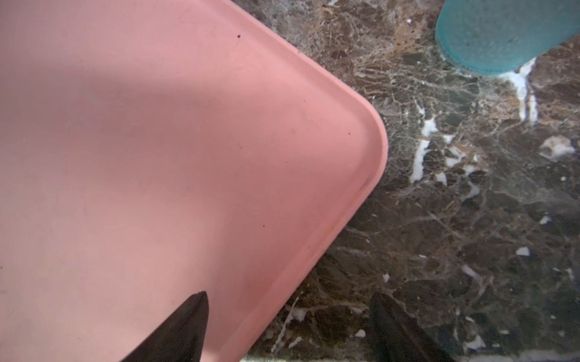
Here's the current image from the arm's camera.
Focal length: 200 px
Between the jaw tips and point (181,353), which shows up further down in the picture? point (181,353)
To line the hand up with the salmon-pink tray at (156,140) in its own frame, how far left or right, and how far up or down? left by 89 mm; up by 51 mm
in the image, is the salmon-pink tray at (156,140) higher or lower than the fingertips higher
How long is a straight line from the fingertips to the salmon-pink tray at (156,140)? 130 mm
